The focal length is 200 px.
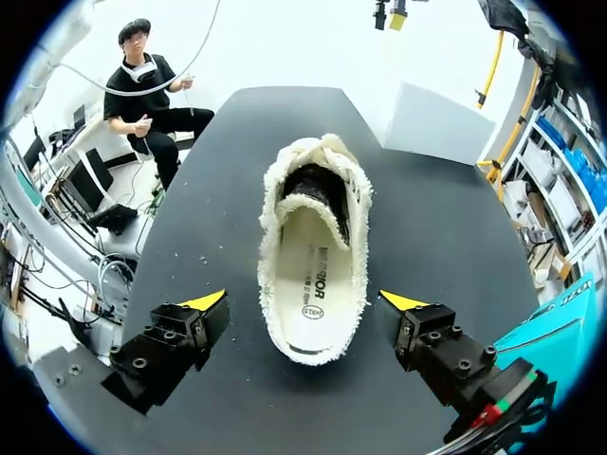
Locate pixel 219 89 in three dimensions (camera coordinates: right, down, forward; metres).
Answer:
(-0.651, -1.040, 1.174)

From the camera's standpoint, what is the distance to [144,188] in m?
1.28

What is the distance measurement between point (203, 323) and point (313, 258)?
0.390 feet

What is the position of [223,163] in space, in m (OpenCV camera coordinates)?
(-0.132, -0.100, 0.297)

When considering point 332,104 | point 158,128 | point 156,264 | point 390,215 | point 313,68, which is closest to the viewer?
point 156,264

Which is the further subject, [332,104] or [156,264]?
[332,104]

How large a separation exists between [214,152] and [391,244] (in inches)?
12.59

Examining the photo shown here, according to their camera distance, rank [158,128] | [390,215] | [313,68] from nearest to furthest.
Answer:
[390,215]
[158,128]
[313,68]

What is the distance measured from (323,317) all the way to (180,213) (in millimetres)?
222

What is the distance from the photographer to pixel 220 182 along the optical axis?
271 millimetres

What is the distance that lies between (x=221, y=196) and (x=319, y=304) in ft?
0.62

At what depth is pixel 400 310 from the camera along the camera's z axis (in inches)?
2.95

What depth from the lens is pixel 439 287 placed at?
190mm

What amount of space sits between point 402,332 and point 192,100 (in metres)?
1.82

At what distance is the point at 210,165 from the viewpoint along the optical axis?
0.29 meters

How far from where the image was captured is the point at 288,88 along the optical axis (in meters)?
0.54

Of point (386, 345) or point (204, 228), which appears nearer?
point (386, 345)

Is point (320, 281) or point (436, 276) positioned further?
point (436, 276)

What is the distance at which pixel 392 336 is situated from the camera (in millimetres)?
78

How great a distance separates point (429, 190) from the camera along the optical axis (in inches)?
11.30

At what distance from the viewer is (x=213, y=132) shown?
0.36 m

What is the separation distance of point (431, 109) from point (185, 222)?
1.425ft

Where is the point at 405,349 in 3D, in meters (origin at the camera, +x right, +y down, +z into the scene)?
(0.042, 0.052, 0.064)
